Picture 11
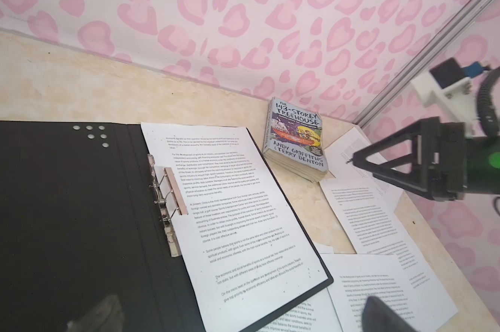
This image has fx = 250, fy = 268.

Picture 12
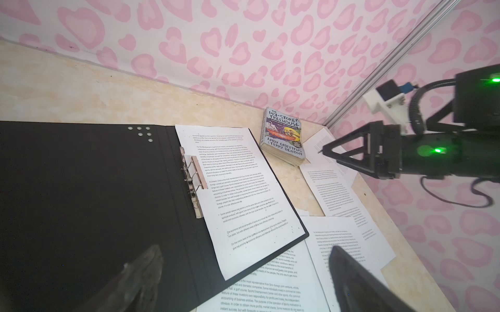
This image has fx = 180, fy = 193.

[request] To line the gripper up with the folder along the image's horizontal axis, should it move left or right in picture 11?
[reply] left
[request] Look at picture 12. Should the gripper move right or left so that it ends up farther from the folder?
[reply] right
